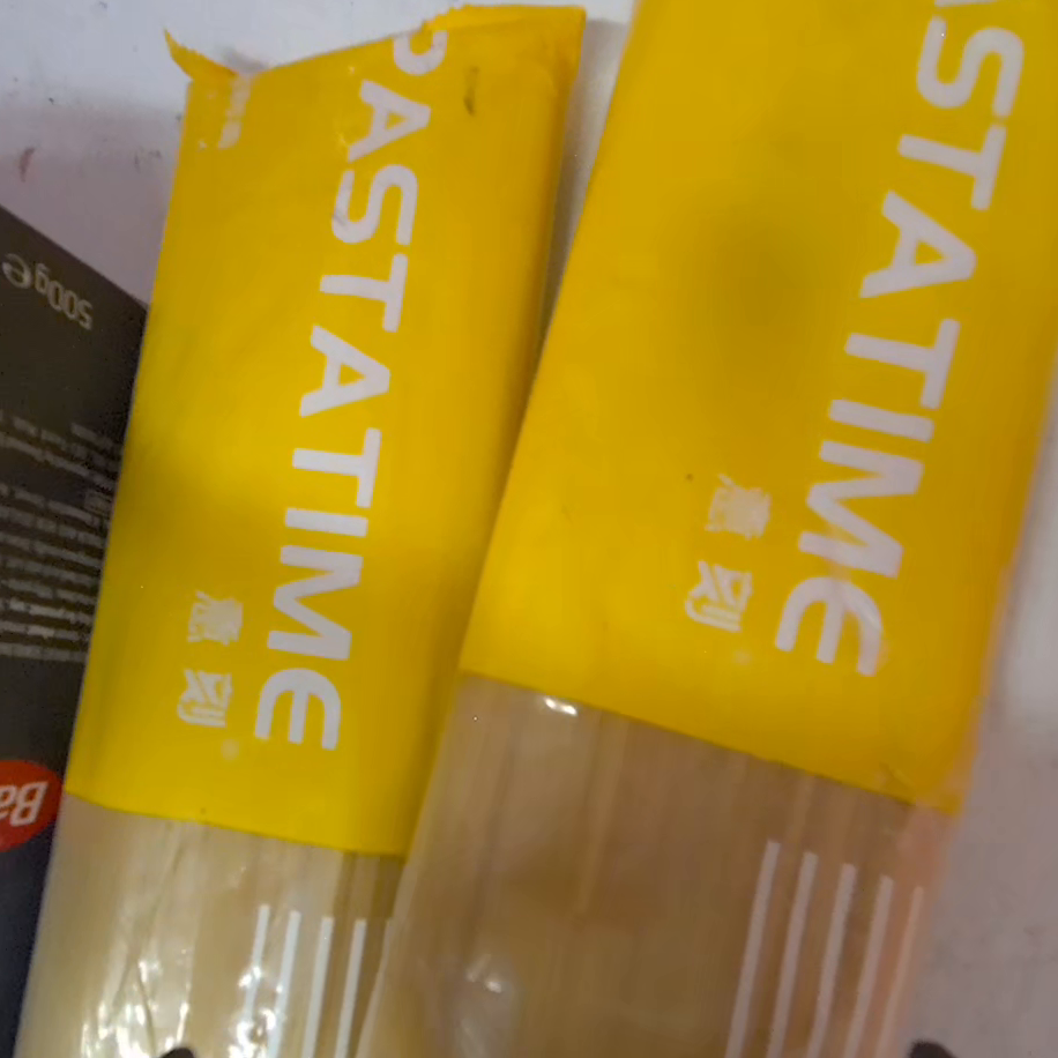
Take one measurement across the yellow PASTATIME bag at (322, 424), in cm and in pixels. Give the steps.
Real span ≈ 13.7 cm
Edges: (260, 834), (381, 43)
Span in pixels = sqrt((381 - 260)^2 + (834 - 43)^2) = 800 px
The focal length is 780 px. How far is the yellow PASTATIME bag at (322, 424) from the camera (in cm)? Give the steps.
Depth = focal length * real span / span in pixels = 780 * 13.7 / 800 = 13.4 cm
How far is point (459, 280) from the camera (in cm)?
13.8
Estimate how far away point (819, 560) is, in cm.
11.7
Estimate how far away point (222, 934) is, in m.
0.134
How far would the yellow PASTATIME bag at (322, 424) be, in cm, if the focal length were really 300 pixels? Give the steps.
Depth = focal length * real span / span in pixels = 300 * 13.7 / 800 = 5.1 cm
